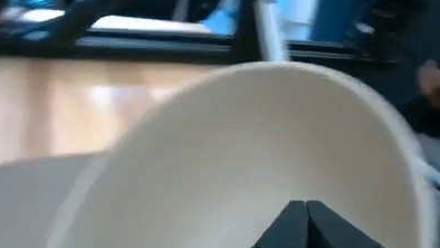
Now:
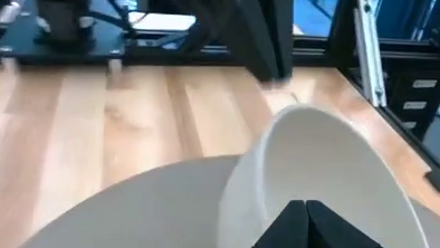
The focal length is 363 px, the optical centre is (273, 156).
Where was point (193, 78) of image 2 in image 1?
[66, 71]
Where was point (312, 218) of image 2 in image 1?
on the gripper
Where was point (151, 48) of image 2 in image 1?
[11, 38]
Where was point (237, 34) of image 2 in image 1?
moved
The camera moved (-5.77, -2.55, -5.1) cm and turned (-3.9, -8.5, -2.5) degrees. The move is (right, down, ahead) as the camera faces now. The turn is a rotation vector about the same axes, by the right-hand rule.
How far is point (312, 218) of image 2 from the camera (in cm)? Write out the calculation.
Same point in image 1: it moves with the camera, so can't triangulate
Depth by eye ≈ 9.2 cm
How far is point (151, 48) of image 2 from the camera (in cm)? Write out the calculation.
Same point in image 1: (11, 38)
Lens distortion: too large to triangulate
Depth by eye ≈ 45.0 cm
